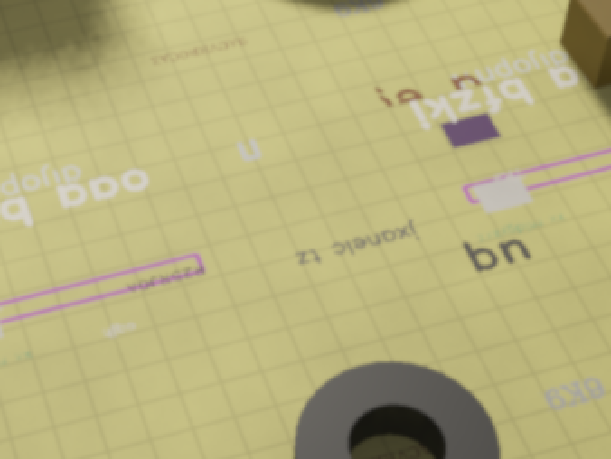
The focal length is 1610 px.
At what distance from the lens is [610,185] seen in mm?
624

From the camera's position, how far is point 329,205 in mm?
612

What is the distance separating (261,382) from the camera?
559 mm

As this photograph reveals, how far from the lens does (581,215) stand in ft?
2.01

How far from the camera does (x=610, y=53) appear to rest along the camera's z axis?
0.64 metres
